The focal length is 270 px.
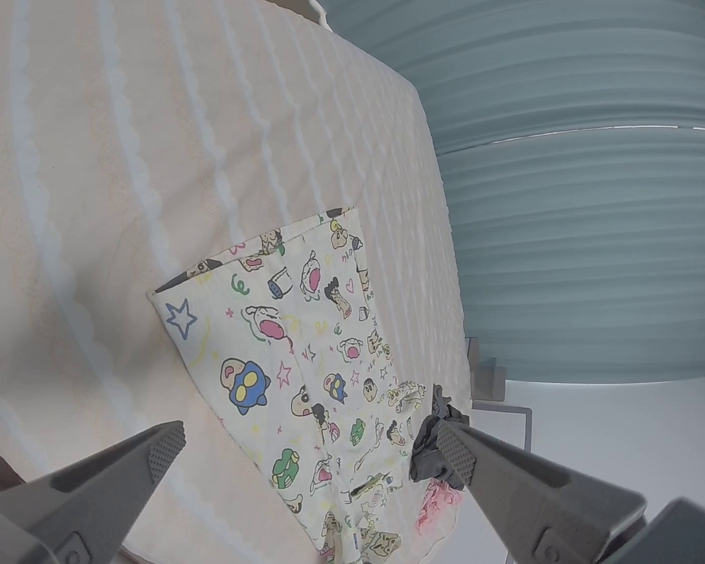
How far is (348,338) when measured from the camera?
15.44 inches

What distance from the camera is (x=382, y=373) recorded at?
0.493 metres

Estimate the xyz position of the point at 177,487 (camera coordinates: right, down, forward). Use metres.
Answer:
(-0.140, 0.172, 0.153)

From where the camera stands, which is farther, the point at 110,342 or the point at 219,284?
the point at 219,284

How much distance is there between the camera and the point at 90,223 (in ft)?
0.401

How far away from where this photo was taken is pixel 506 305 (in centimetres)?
166.1

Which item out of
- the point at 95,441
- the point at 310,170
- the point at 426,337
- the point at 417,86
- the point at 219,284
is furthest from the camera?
the point at 417,86

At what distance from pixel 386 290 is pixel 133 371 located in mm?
456

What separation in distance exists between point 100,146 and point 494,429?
6.902ft

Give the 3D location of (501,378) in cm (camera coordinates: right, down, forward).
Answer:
(116.7, 72.3, 187.5)

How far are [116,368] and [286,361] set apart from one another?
158mm

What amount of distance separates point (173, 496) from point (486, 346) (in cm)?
212.5

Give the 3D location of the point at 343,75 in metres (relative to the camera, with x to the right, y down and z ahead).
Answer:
(-0.005, -0.427, 0.474)

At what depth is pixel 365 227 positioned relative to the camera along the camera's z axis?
1.553ft

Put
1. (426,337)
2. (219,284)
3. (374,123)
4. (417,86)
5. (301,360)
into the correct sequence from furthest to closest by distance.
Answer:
(417,86)
(426,337)
(374,123)
(301,360)
(219,284)

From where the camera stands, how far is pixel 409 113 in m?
0.862

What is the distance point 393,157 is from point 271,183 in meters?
0.458

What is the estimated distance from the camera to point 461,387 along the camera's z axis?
1306 millimetres

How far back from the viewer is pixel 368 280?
43.9 cm

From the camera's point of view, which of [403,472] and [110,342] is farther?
[403,472]

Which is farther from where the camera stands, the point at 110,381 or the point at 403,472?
the point at 403,472

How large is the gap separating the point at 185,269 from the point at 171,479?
6.97 inches

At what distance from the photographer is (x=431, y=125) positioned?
1.365 m
